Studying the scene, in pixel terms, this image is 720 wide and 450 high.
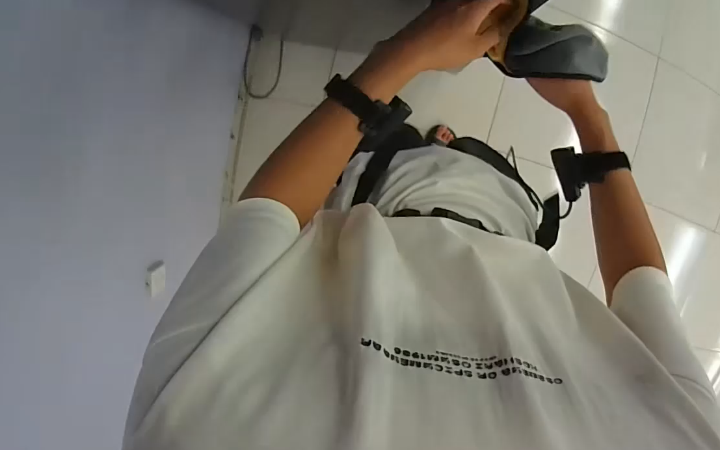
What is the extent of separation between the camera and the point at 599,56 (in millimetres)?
434

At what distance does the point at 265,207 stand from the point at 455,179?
221mm

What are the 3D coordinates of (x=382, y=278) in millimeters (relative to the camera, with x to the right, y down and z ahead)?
(17, 41, 306)

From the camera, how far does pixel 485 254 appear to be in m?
0.358

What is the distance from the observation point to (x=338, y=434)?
18.0cm

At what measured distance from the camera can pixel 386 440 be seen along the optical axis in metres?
0.179

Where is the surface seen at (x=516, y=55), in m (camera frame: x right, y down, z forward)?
(0.176, -0.203, 0.414)

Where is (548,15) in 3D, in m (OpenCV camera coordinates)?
(0.763, -0.912, 1.391)

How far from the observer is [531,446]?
178 mm

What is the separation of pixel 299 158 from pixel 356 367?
0.225 m

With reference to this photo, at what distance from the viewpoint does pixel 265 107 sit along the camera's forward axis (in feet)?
4.842

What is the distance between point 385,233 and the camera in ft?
1.250

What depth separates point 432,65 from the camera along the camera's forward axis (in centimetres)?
38.2

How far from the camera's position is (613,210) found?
386 mm

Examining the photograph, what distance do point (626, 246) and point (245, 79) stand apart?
1396 mm

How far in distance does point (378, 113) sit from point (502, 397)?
283mm

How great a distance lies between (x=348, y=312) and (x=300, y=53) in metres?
1.317
